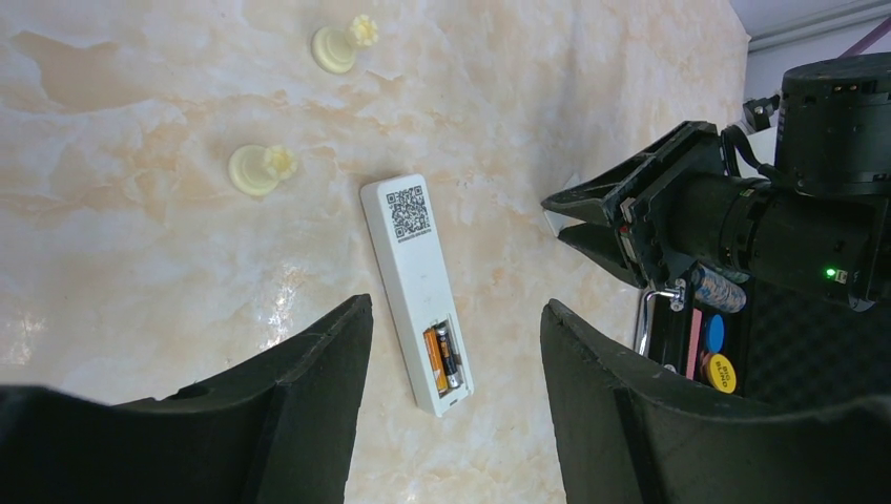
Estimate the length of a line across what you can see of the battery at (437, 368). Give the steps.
Real size: about 4.3 cm
Opposite edges: (428, 329), (443, 393)
Apparent size = sqrt((443 - 428)^2 + (393 - 329)^2) = 66 px
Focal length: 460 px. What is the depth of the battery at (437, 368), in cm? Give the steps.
Depth = focal length * real size / apparent size = 460 * 4.3 / 66 = 30.0 cm
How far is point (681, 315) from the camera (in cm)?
49.4
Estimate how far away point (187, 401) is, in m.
0.066
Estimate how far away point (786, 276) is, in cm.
24.3
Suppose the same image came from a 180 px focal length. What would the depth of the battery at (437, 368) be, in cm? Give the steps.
Depth = focal length * real size / apparent size = 180 * 4.3 / 66 = 11.7 cm
